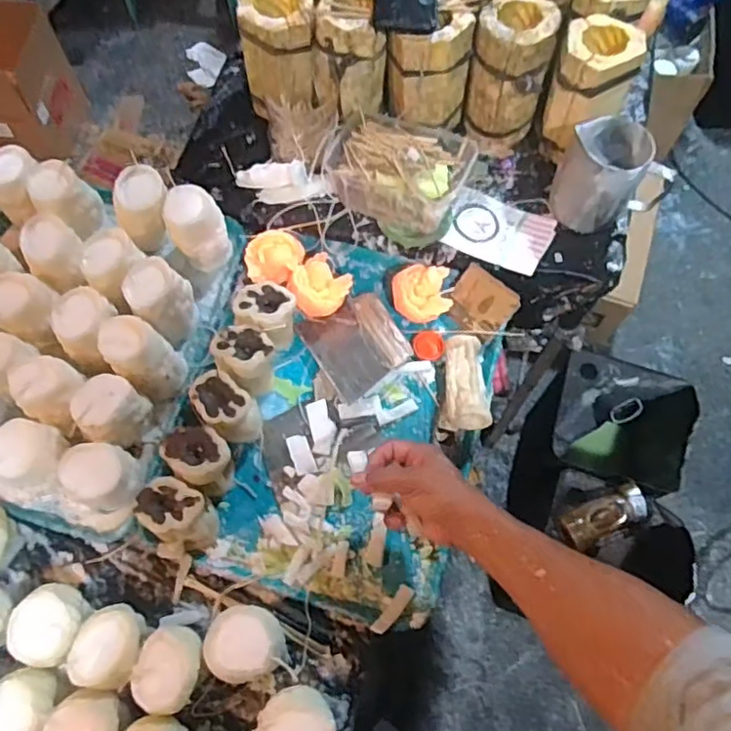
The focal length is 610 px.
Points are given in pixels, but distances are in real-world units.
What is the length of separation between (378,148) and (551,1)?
10.51 inches

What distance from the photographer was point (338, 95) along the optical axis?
0.784 meters

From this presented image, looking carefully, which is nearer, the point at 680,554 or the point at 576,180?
the point at 576,180

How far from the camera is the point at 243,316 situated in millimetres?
705

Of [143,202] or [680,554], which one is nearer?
[143,202]

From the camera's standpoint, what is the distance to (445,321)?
77.5cm

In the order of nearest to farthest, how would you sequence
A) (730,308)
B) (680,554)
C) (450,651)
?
(680,554)
(450,651)
(730,308)

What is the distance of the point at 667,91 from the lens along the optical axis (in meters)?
1.378

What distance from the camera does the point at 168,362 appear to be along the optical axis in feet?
2.334

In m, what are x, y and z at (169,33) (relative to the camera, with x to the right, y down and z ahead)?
(-0.632, -1.066, 2.008)

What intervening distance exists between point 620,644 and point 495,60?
640 mm

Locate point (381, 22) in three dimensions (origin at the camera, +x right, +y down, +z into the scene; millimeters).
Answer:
(18, -392, 720)

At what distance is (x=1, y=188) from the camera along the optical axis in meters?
0.758

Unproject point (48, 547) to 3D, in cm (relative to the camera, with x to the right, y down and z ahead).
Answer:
(-36.0, 20.6, 68.4)

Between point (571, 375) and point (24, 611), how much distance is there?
93.8cm

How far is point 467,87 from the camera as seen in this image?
81.2 cm

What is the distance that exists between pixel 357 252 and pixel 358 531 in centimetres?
36.4

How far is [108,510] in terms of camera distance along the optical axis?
710 mm

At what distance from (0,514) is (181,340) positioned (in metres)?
0.277

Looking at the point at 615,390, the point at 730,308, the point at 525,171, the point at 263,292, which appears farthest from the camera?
the point at 730,308

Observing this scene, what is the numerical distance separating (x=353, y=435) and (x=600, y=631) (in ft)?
1.171

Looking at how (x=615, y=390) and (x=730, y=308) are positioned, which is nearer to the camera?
(x=615, y=390)

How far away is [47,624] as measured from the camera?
0.592 meters
